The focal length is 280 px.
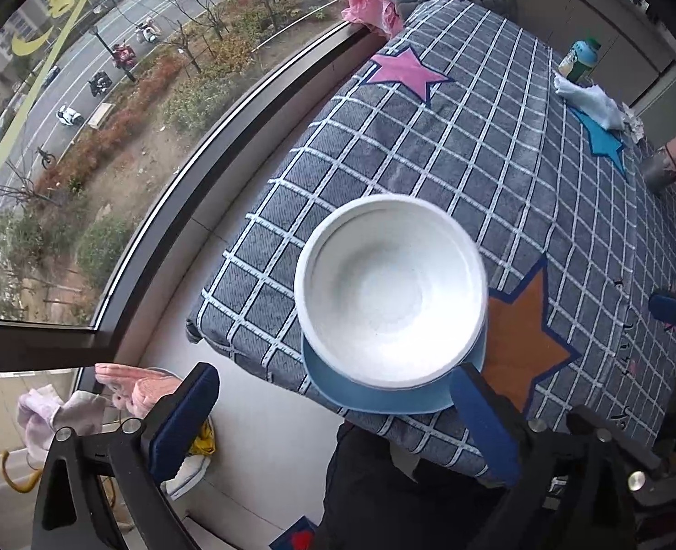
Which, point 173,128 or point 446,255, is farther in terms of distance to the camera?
point 173,128

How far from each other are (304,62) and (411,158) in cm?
81.5

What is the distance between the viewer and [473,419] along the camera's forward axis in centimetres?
7.5

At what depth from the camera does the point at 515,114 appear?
275 mm

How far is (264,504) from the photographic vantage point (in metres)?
0.670

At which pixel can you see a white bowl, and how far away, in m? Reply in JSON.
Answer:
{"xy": [391, 289], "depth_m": 0.209}

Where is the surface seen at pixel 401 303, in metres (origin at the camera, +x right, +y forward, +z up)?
(0.047, 0.207, -0.021)

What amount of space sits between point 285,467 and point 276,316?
2.362 ft

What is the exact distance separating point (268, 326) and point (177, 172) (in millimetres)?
696

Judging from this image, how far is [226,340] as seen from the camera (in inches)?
9.10

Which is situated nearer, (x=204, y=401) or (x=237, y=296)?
(x=204, y=401)

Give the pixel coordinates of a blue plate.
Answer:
(387, 397)

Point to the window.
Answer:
(89, 156)

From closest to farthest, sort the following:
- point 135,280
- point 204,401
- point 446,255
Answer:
point 204,401
point 446,255
point 135,280

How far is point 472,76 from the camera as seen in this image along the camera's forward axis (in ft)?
0.939

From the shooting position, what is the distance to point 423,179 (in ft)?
0.840

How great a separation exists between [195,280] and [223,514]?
2.736ft

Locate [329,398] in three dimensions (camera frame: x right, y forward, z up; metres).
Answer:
(-0.006, 0.194, -0.090)

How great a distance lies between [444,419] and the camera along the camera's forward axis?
0.696ft

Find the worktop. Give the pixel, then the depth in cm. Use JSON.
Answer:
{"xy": [501, 166], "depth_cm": 25.9}

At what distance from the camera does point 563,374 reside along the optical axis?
0.711 ft
